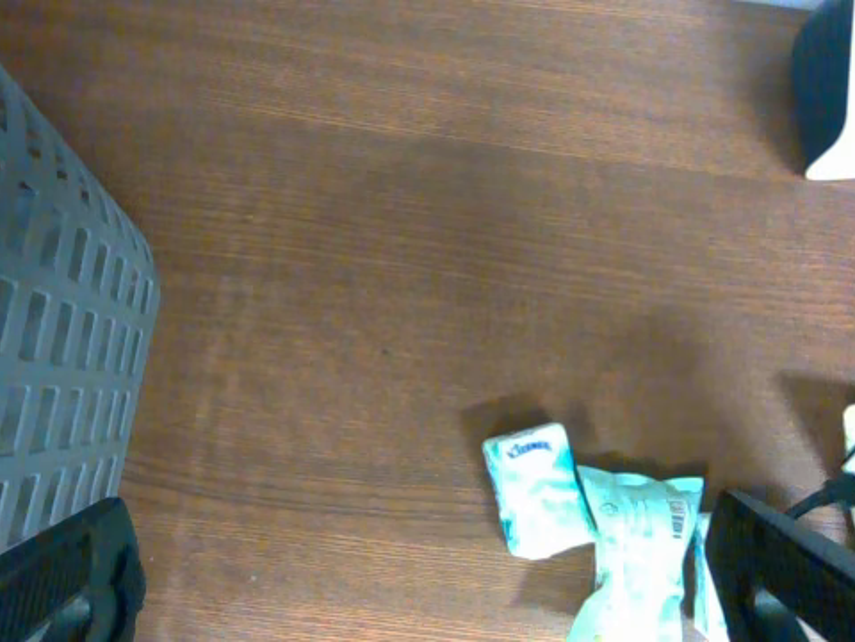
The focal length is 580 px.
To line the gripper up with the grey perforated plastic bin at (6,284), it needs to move 15.2 centimetres to the left.
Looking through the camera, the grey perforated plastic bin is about 20.7 centimetres away.
